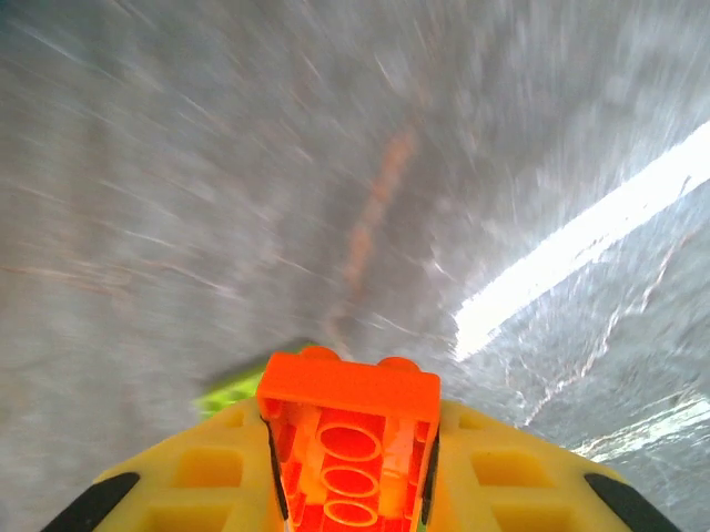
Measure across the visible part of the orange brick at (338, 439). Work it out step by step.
Physical size ≈ 2.8 cm
Edges: (270, 439), (436, 439)
Size in the image = 436 - 270 = 166 px
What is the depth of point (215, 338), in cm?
17.7
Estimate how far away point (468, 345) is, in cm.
15.0
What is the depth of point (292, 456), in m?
0.072
